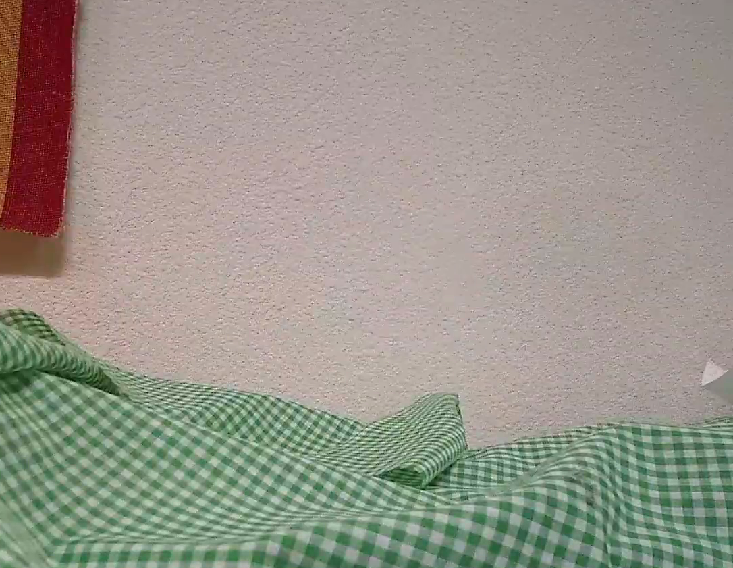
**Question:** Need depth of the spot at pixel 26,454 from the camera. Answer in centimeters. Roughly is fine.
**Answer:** Close to 19 cm.

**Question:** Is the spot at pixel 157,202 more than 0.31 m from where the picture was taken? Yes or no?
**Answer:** yes

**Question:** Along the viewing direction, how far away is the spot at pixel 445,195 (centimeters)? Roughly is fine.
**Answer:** I'd estimate 57 cm.

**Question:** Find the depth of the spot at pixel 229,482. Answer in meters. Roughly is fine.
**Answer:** 0.22 m or so.

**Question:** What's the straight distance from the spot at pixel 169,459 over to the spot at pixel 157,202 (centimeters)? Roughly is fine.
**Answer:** My estimate is 33 cm.

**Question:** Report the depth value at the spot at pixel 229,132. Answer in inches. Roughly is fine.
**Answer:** Its depth is about 21 in.

